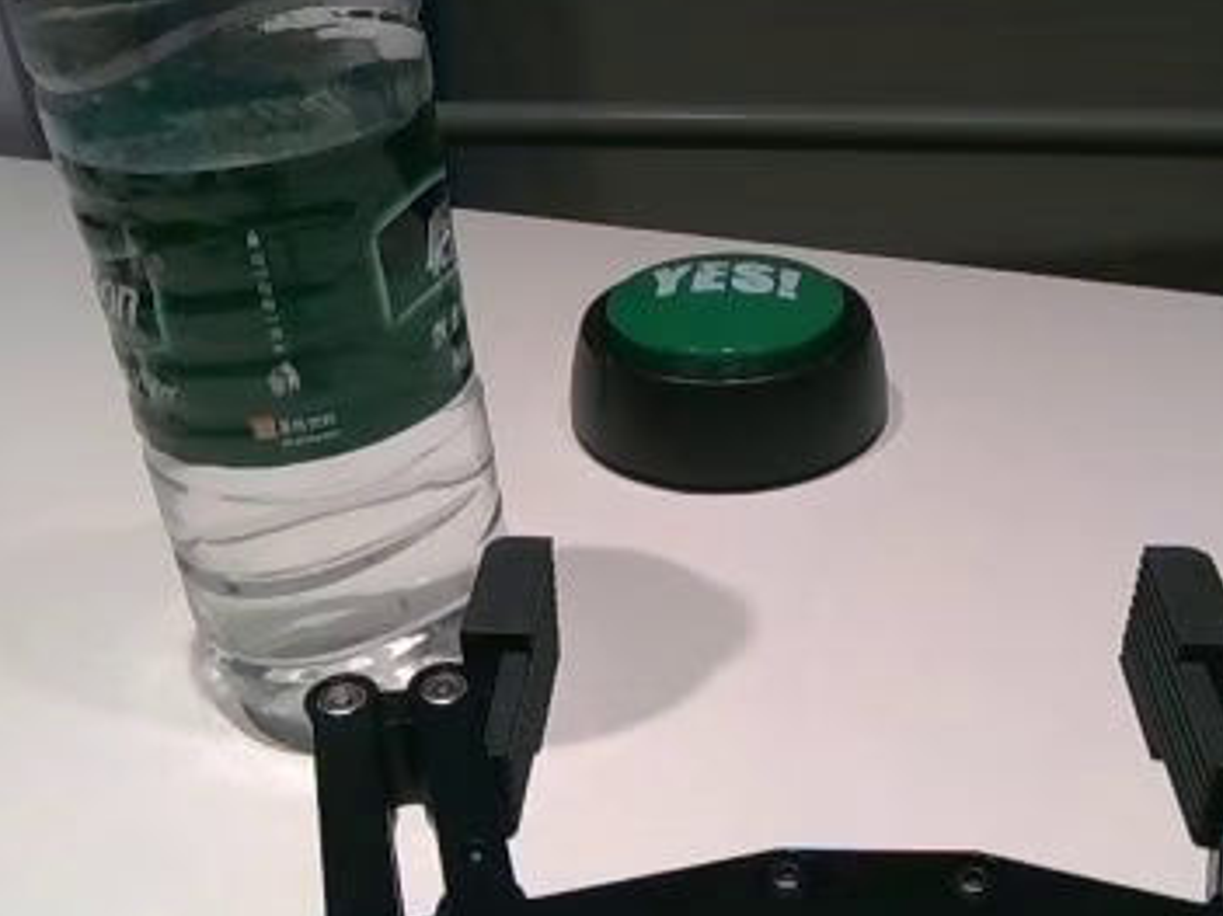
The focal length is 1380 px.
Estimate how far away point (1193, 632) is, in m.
0.15
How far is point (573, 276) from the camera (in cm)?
47.3
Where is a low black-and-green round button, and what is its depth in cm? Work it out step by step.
Position in the image: (726, 363)
Opposite edges: (576, 370), (883, 370)
Apparent span = 883 - 576 = 307 px
True span: about 8.1 cm
Distance from the camera = focal length * true span / apparent span = 1380 * 8.1 / 307 = 36.4 cm
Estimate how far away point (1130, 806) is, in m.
0.25
